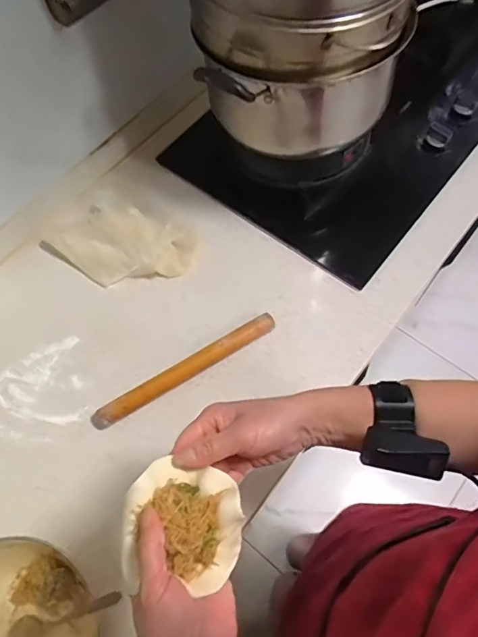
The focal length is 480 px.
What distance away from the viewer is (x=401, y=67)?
97.7cm

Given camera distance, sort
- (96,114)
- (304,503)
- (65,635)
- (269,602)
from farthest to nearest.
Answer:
(304,503)
(269,602)
(96,114)
(65,635)

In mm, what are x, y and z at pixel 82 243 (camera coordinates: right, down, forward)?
(-257, -122, 788)

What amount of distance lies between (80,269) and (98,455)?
30.1cm

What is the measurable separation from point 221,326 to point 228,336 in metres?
0.040

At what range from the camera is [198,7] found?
585mm

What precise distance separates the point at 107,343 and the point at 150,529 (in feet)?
1.332

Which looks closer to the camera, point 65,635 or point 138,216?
point 65,635

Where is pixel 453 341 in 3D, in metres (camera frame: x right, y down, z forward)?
(0.674, 0.073, 1.514)

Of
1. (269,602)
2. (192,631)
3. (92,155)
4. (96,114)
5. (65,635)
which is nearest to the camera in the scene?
(192,631)

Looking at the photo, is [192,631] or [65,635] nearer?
[192,631]

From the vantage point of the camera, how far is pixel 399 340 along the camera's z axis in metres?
1.496

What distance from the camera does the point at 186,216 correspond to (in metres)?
0.833

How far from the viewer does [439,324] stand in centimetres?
151.9

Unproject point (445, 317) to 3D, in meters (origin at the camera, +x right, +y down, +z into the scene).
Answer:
(0.650, -0.003, 1.518)

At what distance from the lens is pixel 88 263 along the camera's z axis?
78.4 cm

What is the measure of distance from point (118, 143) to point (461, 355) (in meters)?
1.186

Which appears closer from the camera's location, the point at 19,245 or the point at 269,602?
the point at 19,245

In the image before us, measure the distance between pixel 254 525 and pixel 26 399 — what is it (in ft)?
2.664

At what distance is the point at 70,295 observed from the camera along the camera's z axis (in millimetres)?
771

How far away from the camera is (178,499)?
0.392m

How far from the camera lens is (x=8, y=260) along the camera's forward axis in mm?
802

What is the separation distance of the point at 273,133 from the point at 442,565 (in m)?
0.602
